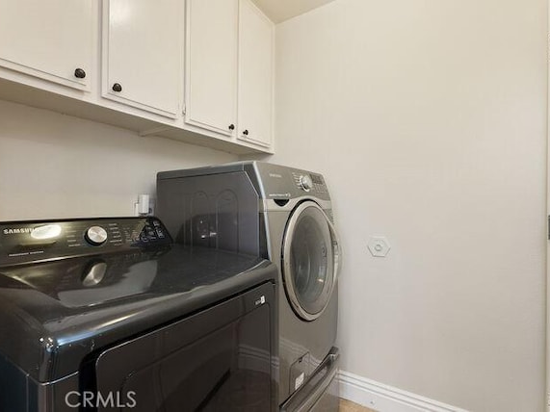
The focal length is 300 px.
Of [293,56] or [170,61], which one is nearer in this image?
[170,61]

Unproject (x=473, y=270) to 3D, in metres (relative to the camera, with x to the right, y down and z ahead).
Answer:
(1.01, 0.33, 1.53)

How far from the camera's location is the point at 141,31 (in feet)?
3.98

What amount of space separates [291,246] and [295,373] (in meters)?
0.54

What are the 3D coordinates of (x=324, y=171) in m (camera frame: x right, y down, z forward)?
(0.33, -0.23, 1.98)

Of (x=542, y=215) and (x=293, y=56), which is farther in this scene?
(x=293, y=56)

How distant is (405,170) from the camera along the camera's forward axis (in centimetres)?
171

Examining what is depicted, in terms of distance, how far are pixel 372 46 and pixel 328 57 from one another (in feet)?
0.92

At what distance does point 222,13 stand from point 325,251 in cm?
144

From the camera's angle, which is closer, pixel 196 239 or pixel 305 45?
pixel 196 239

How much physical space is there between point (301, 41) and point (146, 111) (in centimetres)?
131

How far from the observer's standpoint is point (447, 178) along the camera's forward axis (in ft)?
5.25

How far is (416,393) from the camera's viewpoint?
1.67m

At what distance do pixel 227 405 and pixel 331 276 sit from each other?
36.5 inches

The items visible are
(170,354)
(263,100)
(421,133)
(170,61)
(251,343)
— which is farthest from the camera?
(263,100)

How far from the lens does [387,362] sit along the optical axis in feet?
5.75

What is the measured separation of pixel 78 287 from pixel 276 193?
786 millimetres

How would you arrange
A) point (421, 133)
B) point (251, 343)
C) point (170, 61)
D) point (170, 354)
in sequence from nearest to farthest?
point (170, 354)
point (251, 343)
point (170, 61)
point (421, 133)

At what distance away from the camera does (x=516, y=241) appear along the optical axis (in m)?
1.44

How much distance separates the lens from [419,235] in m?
1.67

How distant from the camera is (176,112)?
1386 millimetres

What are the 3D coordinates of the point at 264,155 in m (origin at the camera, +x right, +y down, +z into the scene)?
(-0.08, -0.38, 2.22)

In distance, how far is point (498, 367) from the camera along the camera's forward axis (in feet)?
4.84
